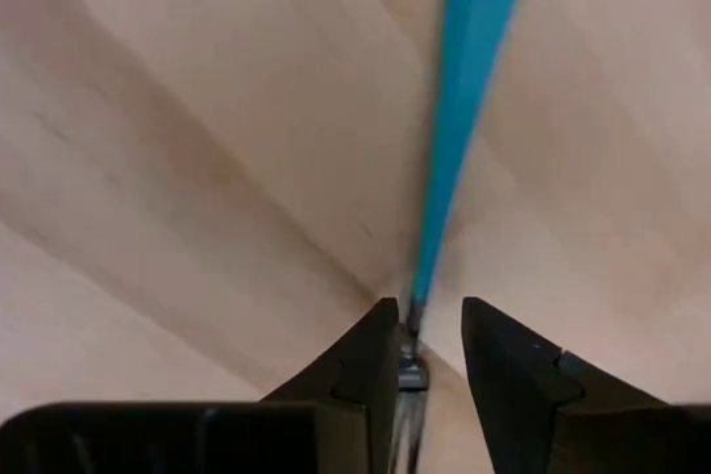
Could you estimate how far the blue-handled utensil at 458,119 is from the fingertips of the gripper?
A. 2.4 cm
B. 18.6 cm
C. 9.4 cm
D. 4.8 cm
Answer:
D
